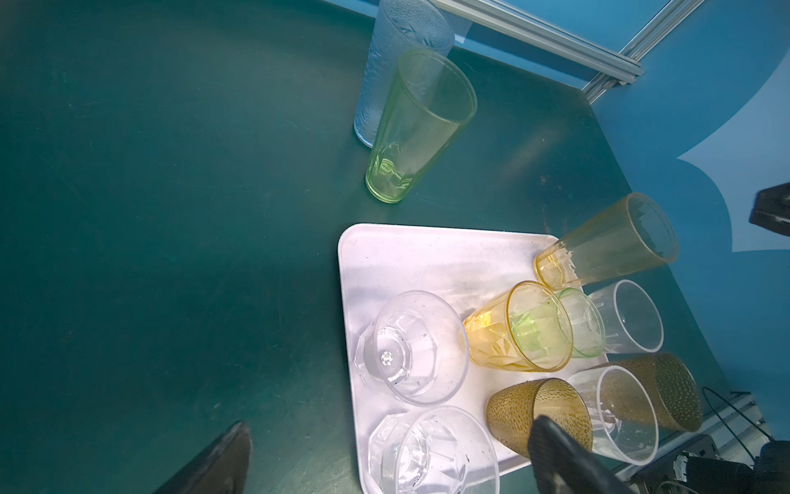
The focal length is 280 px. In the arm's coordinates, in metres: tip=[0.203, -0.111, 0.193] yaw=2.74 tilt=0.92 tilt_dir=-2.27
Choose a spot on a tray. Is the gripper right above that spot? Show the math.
Tray: pixel (462, 264)
Spot straight below the gripper: (312, 411)
Gap right in the image ≈ 0.177 m
Gap up in the image ≈ 0.160 m
Image right, in the arm's axes = (cos(yaw), sin(yaw)) = (cos(2.74), sin(2.74)) = (-0.920, 0.391)
Image up, in the arm's axes = (-sin(yaw), cos(yaw)) = (-0.391, -0.920)
Move = gap right × image right + gap up × image up = 0.177 × (-0.920, 0.391) + 0.160 × (-0.391, -0.920) = (-0.225, -0.078) m
Goal = tip + move = (0.203, -0.111) + (-0.225, -0.078) = (-0.022, -0.189) m
Length of the move = √((-0.225)² + (-0.078)²) = 0.238 m
Lined up (within 0.02 m)? 0.238 ≥ 0.02, so no
